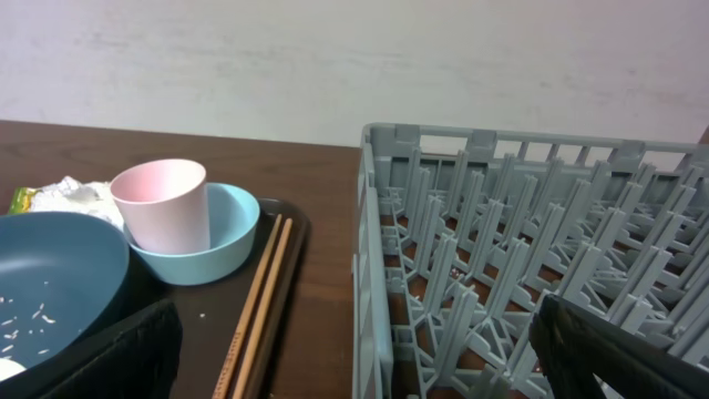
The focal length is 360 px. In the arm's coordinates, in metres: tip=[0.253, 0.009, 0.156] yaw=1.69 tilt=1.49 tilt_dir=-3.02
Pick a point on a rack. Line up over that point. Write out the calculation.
Rack: at (521, 266)
Spot straight below the gripper: below the picture
Error right in the picture ~ 0.129 m
Error up in the picture ~ 0.144 m
Picture right, in the arm's axes = (cos(yaw), sin(yaw)) = (cos(1.69), sin(1.69)) = (-0.119, 0.993)
Picture up, in the arm's axes = (-sin(yaw), cos(yaw)) = (-0.993, -0.119)
Move = error right * picture right + error up * picture up = 0.129 * (-0.119, 0.993) + 0.144 * (-0.993, -0.119) = (-0.158, 0.111) m
Goal = tip + move = (0.253, 0.009) + (-0.158, 0.111) = (0.095, 0.120) m
Distance to move = sqrt((-0.158)**2 + 0.111**2) = 0.193 m
Lined up before the move (within 0.02 m)? 0.193 >= 0.02, so no
